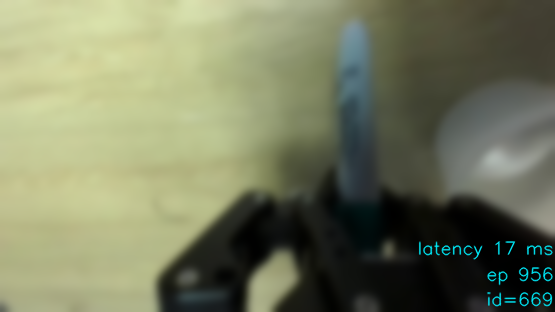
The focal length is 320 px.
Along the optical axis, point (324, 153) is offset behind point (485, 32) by 58mm.
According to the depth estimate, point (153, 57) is 230mm from the camera.
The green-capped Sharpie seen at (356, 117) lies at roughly 142mm from the camera.
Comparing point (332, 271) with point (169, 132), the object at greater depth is point (169, 132).
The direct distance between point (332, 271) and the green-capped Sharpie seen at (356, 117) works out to 79mm.
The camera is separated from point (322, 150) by 255mm.
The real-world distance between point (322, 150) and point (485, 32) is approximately 131mm.
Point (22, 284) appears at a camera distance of 404mm.
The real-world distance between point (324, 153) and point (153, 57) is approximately 147mm.
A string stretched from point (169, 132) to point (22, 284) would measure 330mm.
